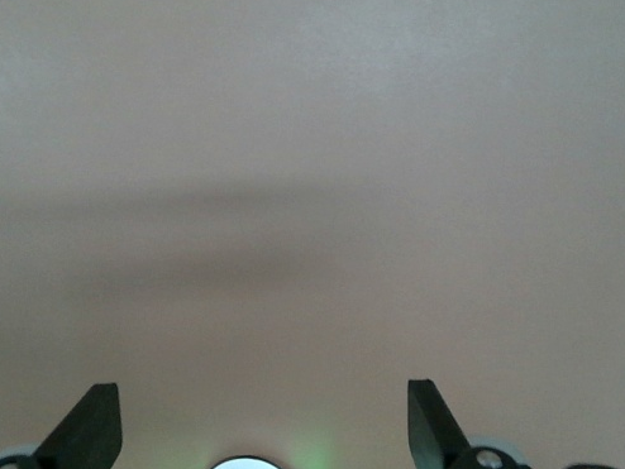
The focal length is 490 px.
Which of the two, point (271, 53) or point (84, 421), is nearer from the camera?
point (84, 421)

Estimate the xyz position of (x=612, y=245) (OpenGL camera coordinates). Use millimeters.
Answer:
(396, -15, -654)

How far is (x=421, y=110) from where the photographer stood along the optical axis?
23.93 inches

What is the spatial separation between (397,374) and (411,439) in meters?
0.577

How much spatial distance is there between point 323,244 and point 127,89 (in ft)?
1.050

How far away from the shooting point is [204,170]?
62.7 centimetres

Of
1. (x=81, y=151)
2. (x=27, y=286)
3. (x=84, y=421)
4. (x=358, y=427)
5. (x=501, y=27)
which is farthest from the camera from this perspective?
(x=358, y=427)

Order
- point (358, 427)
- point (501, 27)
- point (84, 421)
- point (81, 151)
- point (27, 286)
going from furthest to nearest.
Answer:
point (358, 427), point (27, 286), point (81, 151), point (501, 27), point (84, 421)

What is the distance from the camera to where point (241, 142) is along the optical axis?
0.618 meters

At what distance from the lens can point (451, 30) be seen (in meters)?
0.583

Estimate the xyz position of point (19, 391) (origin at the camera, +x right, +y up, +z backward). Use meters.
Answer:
(-0.431, -0.231, -0.713)

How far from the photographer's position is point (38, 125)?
610mm

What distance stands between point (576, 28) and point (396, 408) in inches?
21.78

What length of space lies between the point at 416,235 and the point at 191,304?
0.319 metres

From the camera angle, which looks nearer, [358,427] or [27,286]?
[27,286]

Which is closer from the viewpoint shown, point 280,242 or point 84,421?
point 84,421

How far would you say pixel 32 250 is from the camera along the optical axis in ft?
2.146

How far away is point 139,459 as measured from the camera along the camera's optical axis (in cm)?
74.3

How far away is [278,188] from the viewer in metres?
0.634

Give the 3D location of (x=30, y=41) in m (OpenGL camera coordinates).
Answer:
(-0.350, 0.241, -0.583)

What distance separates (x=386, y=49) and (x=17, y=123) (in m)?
0.479

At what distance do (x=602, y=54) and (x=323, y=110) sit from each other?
346 millimetres

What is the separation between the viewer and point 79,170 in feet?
2.053
